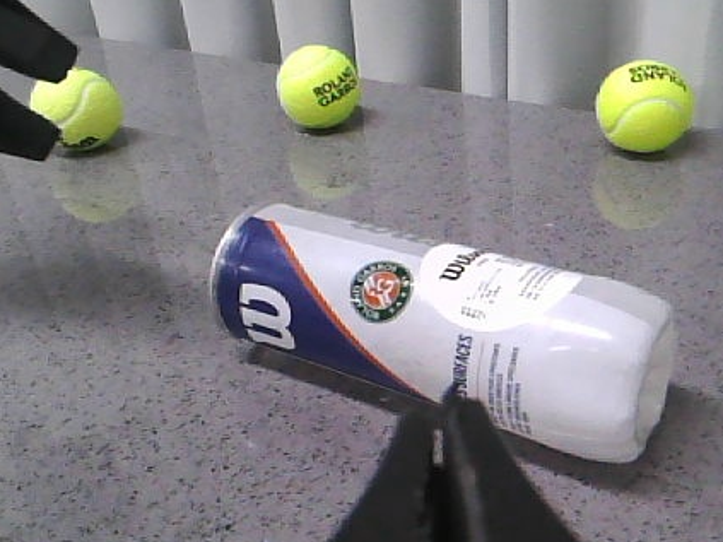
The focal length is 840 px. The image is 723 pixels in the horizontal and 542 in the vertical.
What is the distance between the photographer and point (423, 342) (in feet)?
1.179

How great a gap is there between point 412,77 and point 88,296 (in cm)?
40.2

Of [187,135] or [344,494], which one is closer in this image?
[344,494]

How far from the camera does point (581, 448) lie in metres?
0.340

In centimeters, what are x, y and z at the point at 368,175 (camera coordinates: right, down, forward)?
(0.5, -7.2, 62.9)

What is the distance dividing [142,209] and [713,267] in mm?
385

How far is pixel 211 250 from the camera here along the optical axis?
1.805 feet

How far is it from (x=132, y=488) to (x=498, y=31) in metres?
0.505

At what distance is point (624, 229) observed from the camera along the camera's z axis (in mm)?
524

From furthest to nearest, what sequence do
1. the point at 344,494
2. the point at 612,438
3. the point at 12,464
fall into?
1. the point at 12,464
2. the point at 344,494
3. the point at 612,438

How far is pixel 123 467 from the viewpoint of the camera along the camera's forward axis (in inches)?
15.30

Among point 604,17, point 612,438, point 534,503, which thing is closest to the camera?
point 534,503

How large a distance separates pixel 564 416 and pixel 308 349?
12.6 centimetres

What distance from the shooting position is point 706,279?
0.467 meters

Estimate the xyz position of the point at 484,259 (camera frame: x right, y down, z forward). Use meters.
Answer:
(0.054, -0.005, 0.369)

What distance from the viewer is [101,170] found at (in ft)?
2.219

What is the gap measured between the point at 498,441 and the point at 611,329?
9.50 inches

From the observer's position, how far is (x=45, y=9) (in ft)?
3.516

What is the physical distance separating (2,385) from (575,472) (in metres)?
0.290

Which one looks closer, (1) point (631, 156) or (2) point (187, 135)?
(1) point (631, 156)

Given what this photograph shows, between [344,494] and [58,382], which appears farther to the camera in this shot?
[58,382]

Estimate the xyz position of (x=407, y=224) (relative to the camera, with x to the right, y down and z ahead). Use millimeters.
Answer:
(31, -31, 558)

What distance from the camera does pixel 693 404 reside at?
0.381 meters
